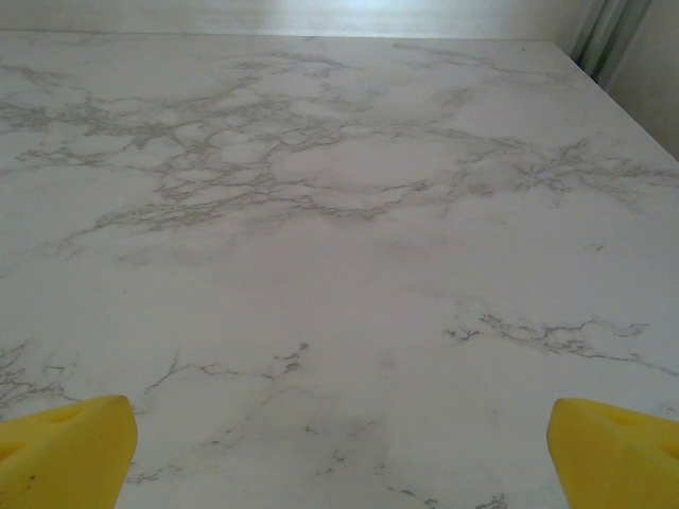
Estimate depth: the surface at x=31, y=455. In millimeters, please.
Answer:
around 66 mm
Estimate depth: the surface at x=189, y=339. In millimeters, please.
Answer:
around 180 mm
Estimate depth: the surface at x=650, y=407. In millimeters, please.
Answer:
around 170 mm
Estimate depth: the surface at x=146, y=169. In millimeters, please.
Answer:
around 258 mm
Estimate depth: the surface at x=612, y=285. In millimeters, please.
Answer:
around 213 mm
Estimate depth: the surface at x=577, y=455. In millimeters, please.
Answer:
around 84 mm
